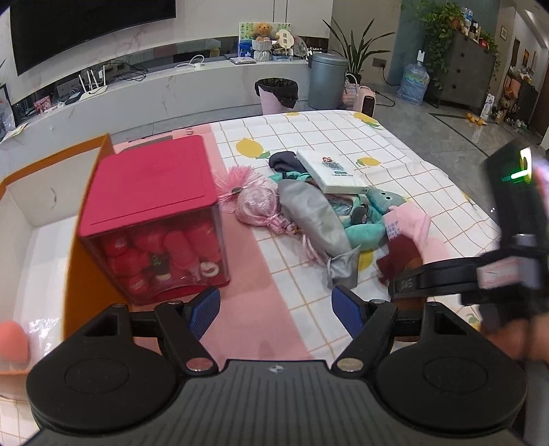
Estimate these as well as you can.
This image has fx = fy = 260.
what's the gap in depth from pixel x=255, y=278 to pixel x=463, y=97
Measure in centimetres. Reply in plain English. 176.6 cm farther.
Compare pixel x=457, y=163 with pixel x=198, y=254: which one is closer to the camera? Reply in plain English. Pixel x=198, y=254 is nearer.
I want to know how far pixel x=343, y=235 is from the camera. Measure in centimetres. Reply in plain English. Pixel x=343, y=235 sits about 25.9 cm away.
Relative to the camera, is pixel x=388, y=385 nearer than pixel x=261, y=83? Yes.
